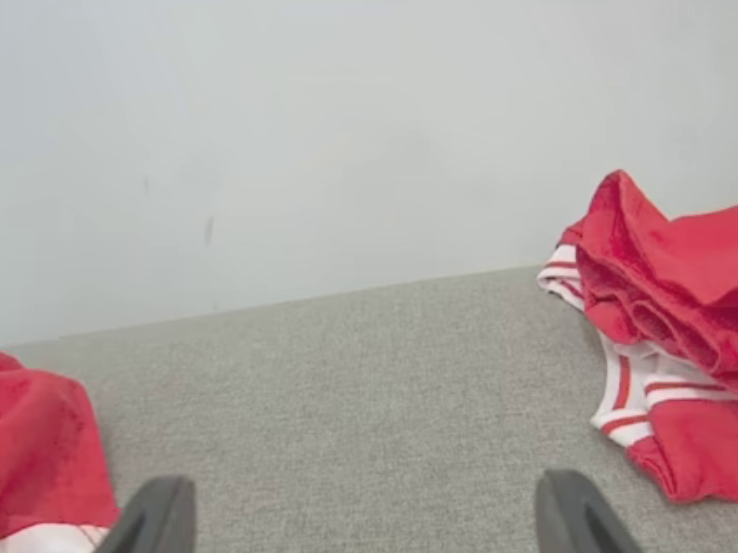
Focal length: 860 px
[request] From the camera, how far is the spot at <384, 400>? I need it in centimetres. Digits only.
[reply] 30.6
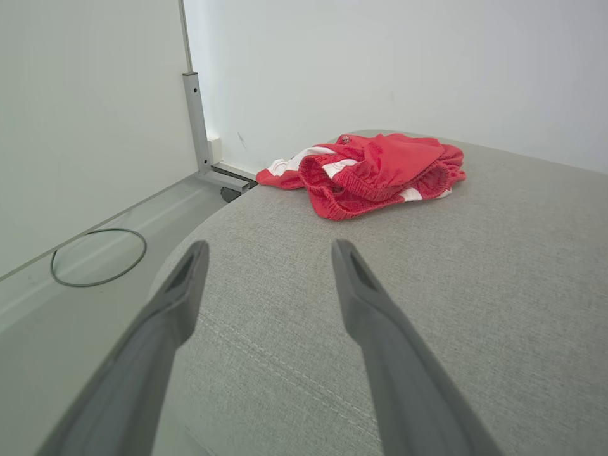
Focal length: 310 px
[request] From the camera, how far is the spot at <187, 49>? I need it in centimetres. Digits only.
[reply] 83.3
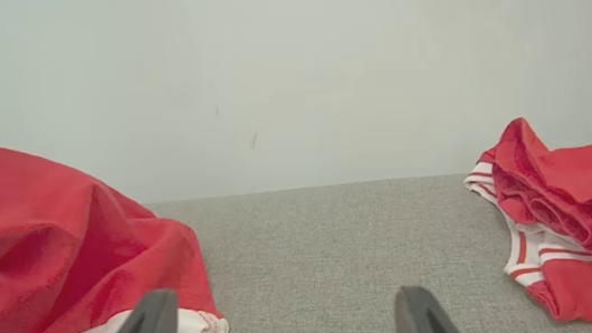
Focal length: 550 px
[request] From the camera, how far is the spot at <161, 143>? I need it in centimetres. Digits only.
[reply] 62.7
